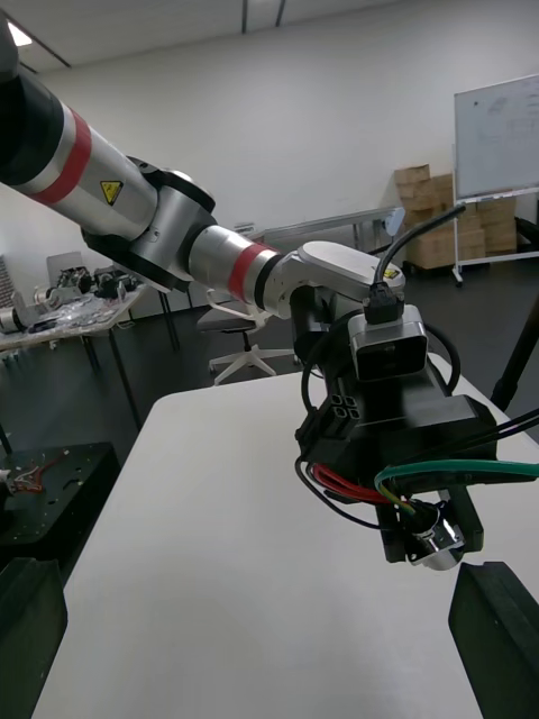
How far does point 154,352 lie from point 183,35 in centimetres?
290.2

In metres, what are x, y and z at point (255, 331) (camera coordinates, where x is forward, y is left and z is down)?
(3.933, 0.069, -0.255)

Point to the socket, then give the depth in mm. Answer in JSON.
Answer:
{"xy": [432, 542], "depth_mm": 242}

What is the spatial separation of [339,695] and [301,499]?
28.9 centimetres

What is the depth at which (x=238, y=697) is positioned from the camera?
16.57 inches

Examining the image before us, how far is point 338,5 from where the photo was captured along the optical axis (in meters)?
3.873

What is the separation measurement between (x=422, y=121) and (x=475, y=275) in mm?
1600

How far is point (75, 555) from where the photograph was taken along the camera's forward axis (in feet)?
5.618

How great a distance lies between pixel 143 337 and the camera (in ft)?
14.513

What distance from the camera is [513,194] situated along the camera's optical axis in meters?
3.835

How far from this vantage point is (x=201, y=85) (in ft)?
13.821

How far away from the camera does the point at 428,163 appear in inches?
173.94

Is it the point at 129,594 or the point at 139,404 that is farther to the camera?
the point at 139,404

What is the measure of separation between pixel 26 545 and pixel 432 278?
170.05 inches

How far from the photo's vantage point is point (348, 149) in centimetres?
438.5

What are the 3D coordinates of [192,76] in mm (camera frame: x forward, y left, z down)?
(4188, 677, -2720)

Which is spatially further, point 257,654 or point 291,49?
point 291,49

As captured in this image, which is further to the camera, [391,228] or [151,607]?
[391,228]
